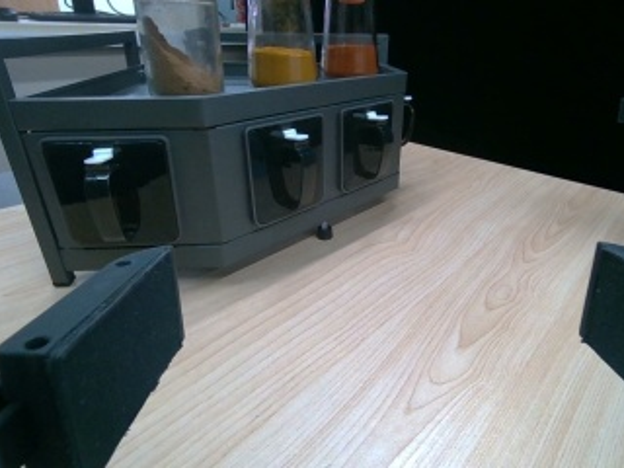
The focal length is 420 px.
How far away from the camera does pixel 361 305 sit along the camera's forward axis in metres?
0.320

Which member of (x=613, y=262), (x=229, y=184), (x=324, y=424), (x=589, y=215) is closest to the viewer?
(x=613, y=262)

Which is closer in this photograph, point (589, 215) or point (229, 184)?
point (229, 184)

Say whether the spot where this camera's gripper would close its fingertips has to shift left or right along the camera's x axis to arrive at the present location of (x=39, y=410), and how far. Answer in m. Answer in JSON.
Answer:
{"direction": "left", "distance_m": 0.053}

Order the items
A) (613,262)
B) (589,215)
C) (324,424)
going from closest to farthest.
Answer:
1. (613,262)
2. (324,424)
3. (589,215)

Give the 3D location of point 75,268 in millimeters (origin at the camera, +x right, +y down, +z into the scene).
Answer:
(-180, 26, 332)

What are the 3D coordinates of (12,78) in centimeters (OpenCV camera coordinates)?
(-93.3, -48.5, 137.3)

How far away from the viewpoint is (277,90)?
0.316 meters

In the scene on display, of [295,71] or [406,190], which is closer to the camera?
[295,71]

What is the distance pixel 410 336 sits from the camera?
11.26 inches

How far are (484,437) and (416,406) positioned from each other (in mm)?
38

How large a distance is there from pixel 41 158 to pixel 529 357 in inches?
13.58

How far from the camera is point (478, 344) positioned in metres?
0.278

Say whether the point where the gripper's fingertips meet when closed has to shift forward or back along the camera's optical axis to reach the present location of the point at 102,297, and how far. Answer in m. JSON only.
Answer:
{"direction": "back", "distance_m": 0.040}

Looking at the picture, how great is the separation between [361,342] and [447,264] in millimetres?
136

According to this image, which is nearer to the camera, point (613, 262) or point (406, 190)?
point (613, 262)

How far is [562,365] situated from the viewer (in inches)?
10.16

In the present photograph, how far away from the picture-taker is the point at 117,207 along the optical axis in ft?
0.923

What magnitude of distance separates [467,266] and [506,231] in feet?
0.321

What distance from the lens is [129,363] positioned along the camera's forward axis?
0.076 metres

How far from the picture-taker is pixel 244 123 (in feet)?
0.995

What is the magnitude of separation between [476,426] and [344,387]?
7.5 cm

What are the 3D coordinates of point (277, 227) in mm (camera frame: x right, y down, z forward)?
(-28, -6, 363)

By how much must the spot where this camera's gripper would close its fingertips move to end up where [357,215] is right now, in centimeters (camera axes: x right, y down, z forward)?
(3.6, -2.8, 35.9)

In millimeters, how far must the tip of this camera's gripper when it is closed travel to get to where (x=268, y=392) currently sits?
160

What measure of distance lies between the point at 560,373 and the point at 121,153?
312 millimetres

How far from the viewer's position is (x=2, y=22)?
1461 millimetres
